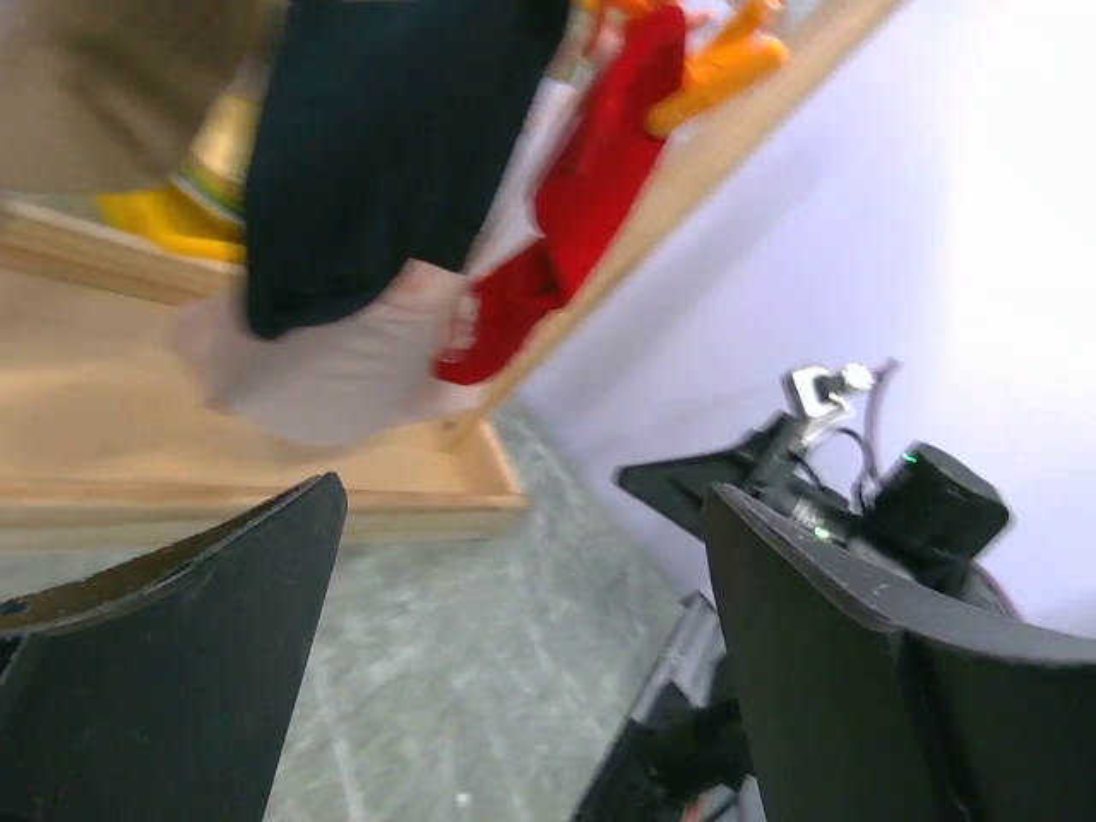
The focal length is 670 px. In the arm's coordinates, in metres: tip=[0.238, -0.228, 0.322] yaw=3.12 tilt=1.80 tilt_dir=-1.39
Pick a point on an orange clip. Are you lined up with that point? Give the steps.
Orange clip: pixel (740, 55)
Where the gripper would land if lowered vertically: below the picture
Offset right in the picture ≈ 0.011 m
Offset up in the picture ≈ 0.175 m
Picture right, in the arm's axes = (cos(yaw), sin(yaw)) = (cos(3.12), sin(3.12)) = (-1.000, 0.022)
Picture up, in the arm's axes = (-sin(yaw), cos(yaw)) = (-0.022, -1.000)
Move = offset right · picture right + offset up · picture up = 0.011 · (-1.000, 0.022) + 0.175 · (-0.022, -1.000) = (-0.015, -0.175) m
New position = tip + move = (0.238, -0.228) + (-0.015, -0.175) = (0.223, -0.403) m
Distance to move = √((-0.015)² + (-0.175)²) = 0.176 m
Lined up (within 0.02 m)? 0.176 ≥ 0.02, so no
